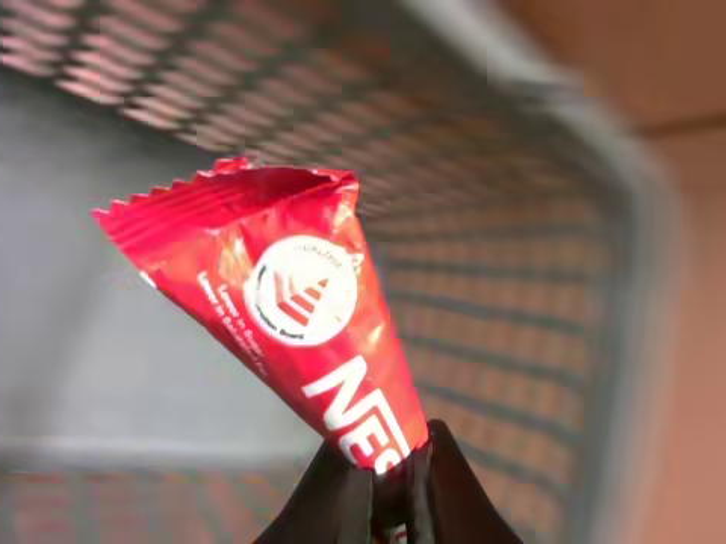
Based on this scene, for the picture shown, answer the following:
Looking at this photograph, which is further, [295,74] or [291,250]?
[295,74]

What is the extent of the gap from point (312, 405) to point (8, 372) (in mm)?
317

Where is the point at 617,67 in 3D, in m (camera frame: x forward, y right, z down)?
(0.426, 0.229, -0.185)

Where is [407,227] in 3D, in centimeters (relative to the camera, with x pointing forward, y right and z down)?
(41.8, 3.8, -3.8)

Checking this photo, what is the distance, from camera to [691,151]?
49.4cm

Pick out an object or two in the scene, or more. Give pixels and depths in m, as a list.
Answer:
- red packet [291,327]: 0.068 m
- basket [557,287]: 0.349 m

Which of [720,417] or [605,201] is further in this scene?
[720,417]

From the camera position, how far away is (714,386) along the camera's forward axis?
18.55 inches

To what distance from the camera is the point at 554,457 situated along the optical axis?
31.5 cm

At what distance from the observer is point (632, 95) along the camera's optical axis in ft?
1.482

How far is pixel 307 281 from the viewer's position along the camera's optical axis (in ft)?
0.224

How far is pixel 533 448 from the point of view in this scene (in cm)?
32.9

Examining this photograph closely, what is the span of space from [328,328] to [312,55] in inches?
7.88

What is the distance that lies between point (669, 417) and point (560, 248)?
0.945 ft

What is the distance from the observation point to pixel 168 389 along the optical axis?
0.365m

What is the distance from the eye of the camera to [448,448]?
0.078 meters

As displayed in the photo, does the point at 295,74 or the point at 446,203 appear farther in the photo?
the point at 446,203

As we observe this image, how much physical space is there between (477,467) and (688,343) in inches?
11.96
